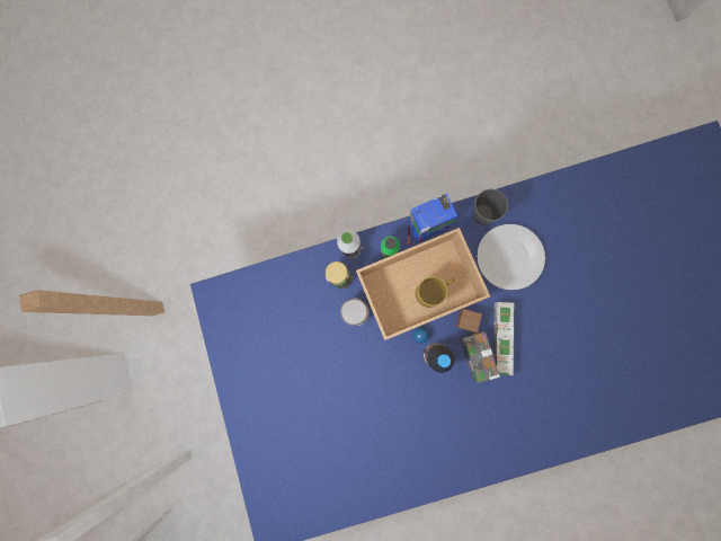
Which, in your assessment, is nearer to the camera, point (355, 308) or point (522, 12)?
point (355, 308)

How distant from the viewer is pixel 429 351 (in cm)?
112.3

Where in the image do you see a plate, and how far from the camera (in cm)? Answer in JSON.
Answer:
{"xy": [510, 257], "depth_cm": 126.7}

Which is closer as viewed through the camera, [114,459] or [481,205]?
[481,205]

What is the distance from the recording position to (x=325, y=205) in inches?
87.45

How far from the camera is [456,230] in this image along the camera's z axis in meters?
1.169

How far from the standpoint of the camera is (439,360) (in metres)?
1.056

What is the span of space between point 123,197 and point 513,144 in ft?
6.683

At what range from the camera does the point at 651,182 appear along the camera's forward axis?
1.273 metres

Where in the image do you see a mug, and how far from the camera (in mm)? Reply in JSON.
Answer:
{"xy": [432, 291], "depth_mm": 1266}

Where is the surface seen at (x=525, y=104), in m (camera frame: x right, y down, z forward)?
(0.842, -0.848, 2.223)

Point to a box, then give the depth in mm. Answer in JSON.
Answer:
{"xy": [479, 356], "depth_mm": 1165}

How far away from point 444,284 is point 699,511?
1831 millimetres

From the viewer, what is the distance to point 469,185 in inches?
86.20

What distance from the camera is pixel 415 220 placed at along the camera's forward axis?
3.817 ft

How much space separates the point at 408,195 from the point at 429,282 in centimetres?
102.0

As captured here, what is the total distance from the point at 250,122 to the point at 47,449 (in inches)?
76.08

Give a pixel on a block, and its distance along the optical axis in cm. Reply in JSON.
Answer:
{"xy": [469, 320], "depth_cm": 120.4}

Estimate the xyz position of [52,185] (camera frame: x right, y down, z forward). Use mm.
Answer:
(-1644, -454, 2324)

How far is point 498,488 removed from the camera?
79.15 inches
